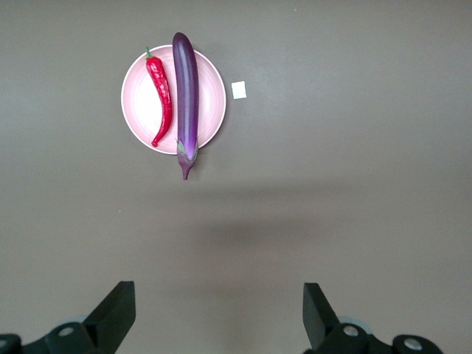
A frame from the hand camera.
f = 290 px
Judging from the image, the eggplant is about 23.0 centimetres long.
The span of the eggplant from edge to edge is 3.6 centimetres.
The distance from the camera to the small white tag is 54.3 centimetres.
Looking through the camera, the eggplant is about 49.0 centimetres away.
The actual distance between the eggplant at (x=186, y=95) and the small white tag at (x=239, y=89) is close to 10.9 centimetres.
